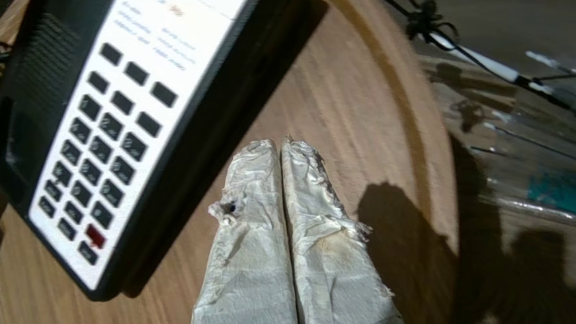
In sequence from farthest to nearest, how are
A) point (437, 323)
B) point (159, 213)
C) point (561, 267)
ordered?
point (561, 267) > point (159, 213) > point (437, 323)

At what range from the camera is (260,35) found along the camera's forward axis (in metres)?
0.210

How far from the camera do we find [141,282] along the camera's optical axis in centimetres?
26.0

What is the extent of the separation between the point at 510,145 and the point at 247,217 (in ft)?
2.212

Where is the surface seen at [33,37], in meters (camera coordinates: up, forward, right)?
(0.078, 0.252, -0.159)

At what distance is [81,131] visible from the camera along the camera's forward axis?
236mm

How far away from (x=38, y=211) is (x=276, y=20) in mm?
190

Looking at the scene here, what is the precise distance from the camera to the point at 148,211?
222 mm

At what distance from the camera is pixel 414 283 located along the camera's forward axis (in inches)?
8.10

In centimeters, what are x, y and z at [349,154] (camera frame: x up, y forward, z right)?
(0.3, 22.8, 3.1)

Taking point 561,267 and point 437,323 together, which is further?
point 561,267

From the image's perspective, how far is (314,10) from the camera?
242 millimetres

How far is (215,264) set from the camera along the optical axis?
8.1cm

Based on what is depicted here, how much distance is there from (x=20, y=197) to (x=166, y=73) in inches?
5.61

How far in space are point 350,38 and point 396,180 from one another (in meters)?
0.079

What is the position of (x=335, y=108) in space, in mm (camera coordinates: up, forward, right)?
(28, 233, 24)

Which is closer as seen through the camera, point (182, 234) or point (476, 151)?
point (182, 234)

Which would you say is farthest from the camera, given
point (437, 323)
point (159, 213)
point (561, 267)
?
point (561, 267)

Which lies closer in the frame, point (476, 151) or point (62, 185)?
point (62, 185)

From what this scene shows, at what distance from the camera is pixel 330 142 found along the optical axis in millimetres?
232

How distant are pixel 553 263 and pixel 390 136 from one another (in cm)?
62.4

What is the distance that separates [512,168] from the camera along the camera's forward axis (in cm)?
70.5

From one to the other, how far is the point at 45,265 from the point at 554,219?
0.715 m
